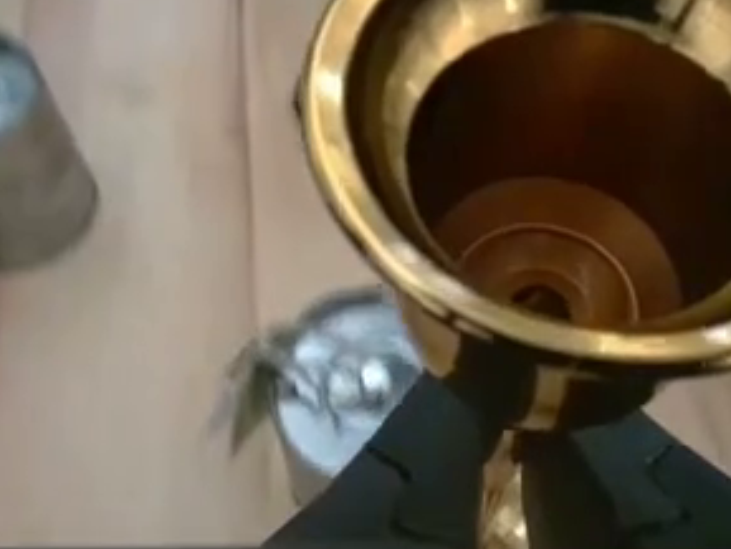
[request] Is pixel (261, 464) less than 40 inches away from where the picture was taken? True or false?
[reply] True.
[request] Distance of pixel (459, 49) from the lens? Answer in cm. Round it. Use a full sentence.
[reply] The distance from the camera to pixel (459, 49) is 9 centimetres.
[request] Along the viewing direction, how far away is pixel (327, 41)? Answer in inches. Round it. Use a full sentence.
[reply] In camera coordinates, pixel (327, 41) has a depth of 3 inches.
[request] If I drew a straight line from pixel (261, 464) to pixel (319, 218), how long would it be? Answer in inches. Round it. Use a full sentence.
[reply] As the crow flies, pixel (261, 464) to pixel (319, 218) is 5 inches.
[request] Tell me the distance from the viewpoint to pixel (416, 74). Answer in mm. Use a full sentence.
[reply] The depth of pixel (416, 74) is 86 millimetres.
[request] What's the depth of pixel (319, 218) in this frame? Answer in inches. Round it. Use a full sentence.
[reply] In this image, the depth of pixel (319, 218) is roughly 17 inches.
